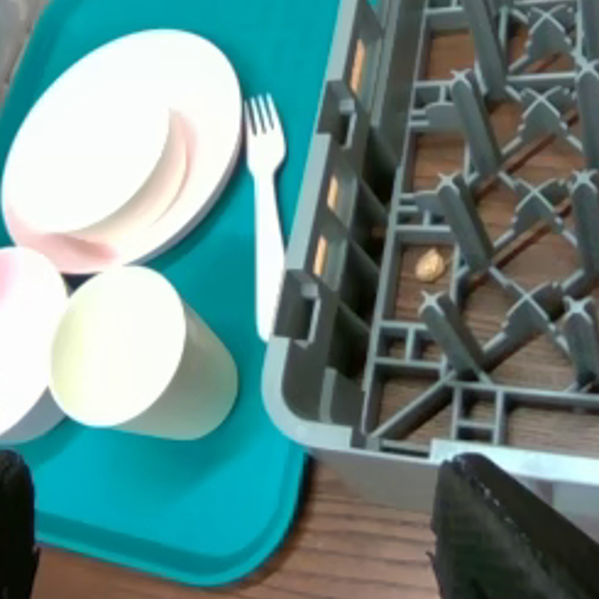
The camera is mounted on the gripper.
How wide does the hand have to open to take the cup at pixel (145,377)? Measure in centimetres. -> 9.1 centimetres.
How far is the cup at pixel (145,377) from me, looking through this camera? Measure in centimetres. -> 35.7 centimetres.
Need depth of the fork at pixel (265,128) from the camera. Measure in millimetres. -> 493 millimetres.
